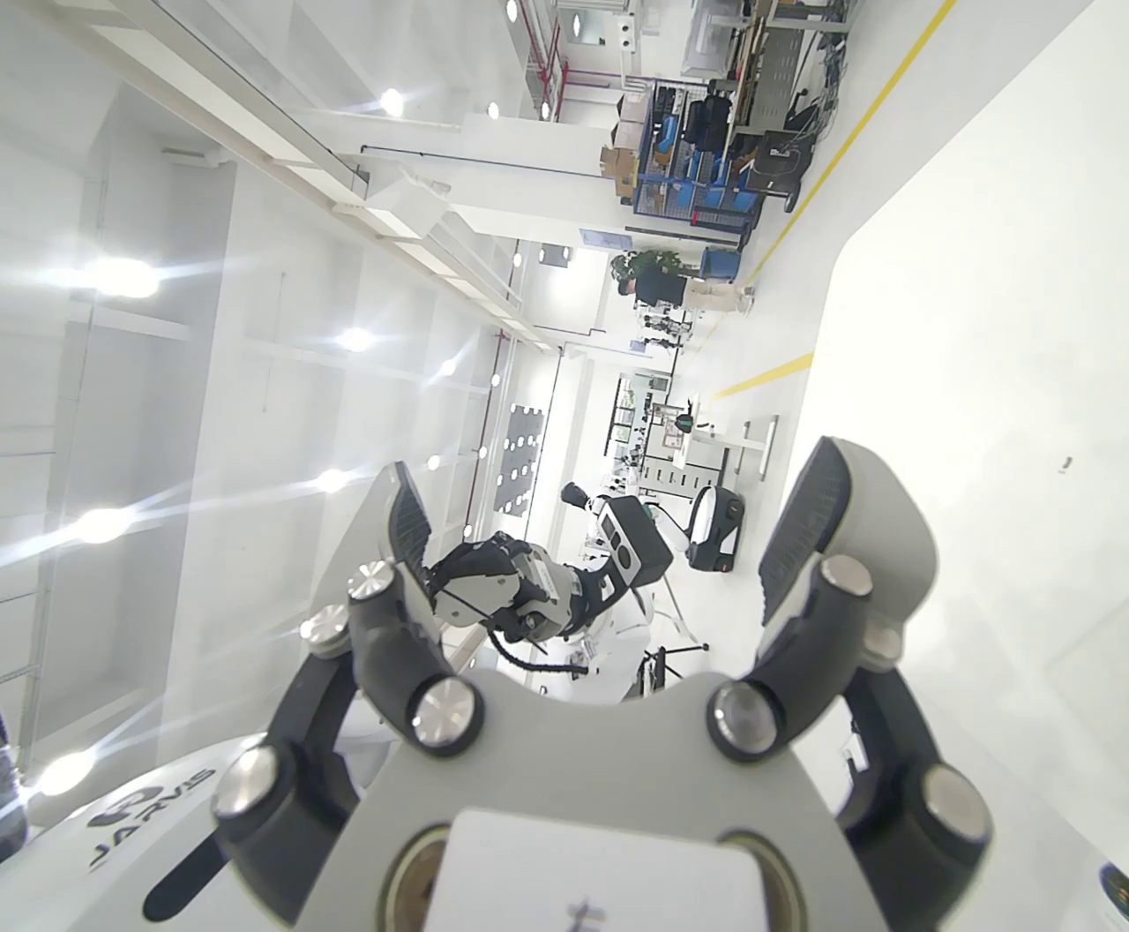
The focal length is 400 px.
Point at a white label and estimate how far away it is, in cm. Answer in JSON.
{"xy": [512, 872], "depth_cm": 4.5}
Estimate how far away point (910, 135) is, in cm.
181.3
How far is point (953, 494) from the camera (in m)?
0.352
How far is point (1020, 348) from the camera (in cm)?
31.8
